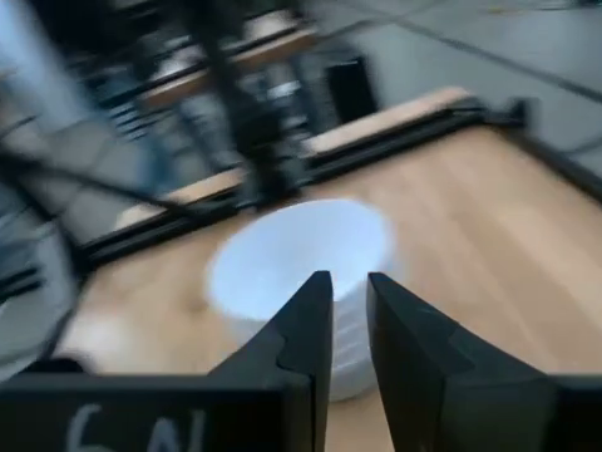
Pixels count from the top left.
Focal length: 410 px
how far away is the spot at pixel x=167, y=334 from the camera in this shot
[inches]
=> Around 20.9 in.
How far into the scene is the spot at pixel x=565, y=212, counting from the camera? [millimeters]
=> 444 mm, roughly.
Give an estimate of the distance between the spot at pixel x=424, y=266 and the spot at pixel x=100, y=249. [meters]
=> 0.585 m
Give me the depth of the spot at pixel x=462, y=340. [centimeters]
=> The spot at pixel x=462, y=340 sits about 6.7 cm away.
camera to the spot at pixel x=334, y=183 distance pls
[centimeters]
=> Roughly 67.6 cm from the viewpoint.
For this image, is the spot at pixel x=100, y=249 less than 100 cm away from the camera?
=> yes
